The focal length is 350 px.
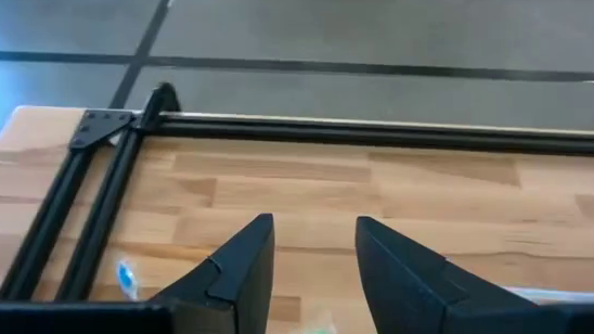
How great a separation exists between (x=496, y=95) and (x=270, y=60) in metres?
1.11

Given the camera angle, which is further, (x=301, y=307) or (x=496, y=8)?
(x=496, y=8)

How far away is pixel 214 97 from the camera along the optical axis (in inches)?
63.88

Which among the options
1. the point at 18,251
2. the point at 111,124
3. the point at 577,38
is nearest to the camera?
the point at 18,251

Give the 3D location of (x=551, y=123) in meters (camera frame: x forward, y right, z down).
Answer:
(1.624, 1.148, -0.198)

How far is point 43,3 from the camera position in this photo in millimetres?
1968

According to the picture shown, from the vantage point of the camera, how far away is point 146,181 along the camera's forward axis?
39.5cm

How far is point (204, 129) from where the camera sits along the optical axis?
42.7 cm

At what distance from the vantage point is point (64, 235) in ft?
1.14

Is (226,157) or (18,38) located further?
(18,38)

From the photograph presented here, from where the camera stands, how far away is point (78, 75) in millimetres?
1655

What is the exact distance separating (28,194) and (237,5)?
6.324 ft

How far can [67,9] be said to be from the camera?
1951mm

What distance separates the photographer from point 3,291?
30.3 centimetres

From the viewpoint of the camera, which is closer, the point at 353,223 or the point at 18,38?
the point at 353,223

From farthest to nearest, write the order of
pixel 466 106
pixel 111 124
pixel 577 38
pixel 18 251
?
pixel 577 38, pixel 466 106, pixel 111 124, pixel 18 251

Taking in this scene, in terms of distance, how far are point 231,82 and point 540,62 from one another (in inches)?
62.57

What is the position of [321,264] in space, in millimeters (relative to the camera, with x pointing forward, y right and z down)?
(351, 24, 97)

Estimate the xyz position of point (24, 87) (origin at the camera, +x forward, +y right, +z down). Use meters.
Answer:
(1.597, -1.295, -0.378)

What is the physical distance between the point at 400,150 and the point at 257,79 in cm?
136.9

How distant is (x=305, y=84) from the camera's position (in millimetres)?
1699

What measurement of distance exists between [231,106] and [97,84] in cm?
66.6

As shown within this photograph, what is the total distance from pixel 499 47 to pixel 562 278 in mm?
1915
